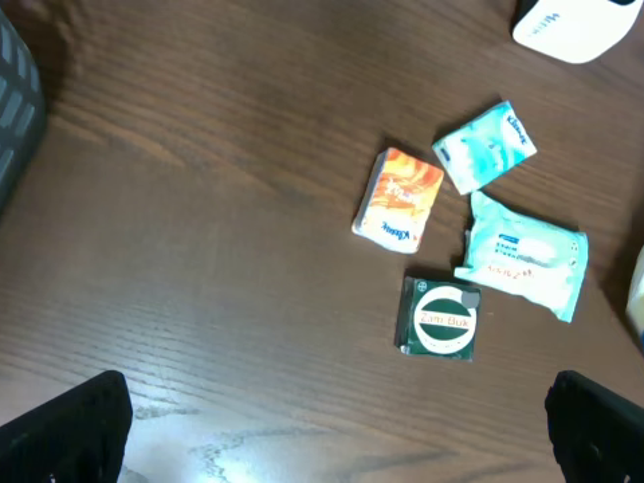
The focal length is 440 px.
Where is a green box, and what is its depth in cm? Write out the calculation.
Pixel: (440, 303)
Edge pixels: (398, 314), (477, 324)
Size in pixels = sqrt((477 - 398)^2 + (324 - 314)^2) = 80 px
Real size: about 6.6 cm
Depth = focal length * real size / size in pixels = 440 * 6.6 / 80 = 36.3 cm
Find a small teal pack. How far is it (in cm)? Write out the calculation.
Pixel: (487, 146)
Edge pixels: (446, 172), (522, 126)
Size in pixels = sqrt((522 - 446)^2 + (172 - 126)^2) = 89 px
Real size: about 7.7 cm
Depth = focal length * real size / size in pixels = 440 * 7.7 / 89 = 38.1 cm
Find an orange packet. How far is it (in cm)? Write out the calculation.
Pixel: (404, 185)
Edge pixels: (382, 244), (414, 158)
Size in pixels = sqrt((414 - 382)^2 + (244 - 158)^2) = 92 px
Real size: about 7.4 cm
Depth = focal length * real size / size in pixels = 440 * 7.4 / 92 = 35.4 cm
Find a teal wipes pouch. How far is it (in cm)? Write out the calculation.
Pixel: (526, 255)
Edge pixels: (470, 236), (582, 280)
Size in pixels = sqrt((582 - 470)^2 + (280 - 236)^2) = 120 px
Real size: about 10.9 cm
Depth = focal length * real size / size in pixels = 440 * 10.9 / 120 = 40.0 cm
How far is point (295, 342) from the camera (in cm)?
35.8
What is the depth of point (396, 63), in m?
0.383
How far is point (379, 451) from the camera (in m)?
0.371
